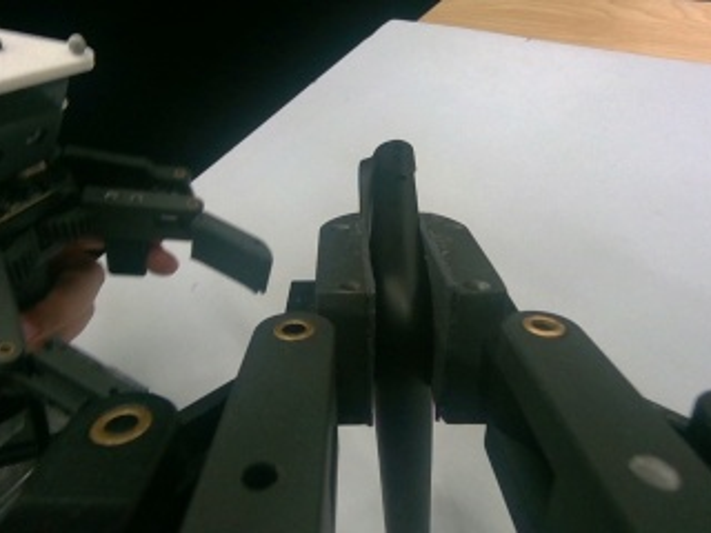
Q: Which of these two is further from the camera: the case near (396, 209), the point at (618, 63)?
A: point at (618, 63)
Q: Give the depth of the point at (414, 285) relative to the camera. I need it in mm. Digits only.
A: 93
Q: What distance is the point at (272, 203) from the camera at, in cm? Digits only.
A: 44.1
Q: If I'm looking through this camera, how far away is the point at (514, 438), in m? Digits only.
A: 0.071
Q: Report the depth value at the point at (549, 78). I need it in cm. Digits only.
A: 39.1
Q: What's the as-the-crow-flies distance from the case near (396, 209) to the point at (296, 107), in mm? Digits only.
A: 466
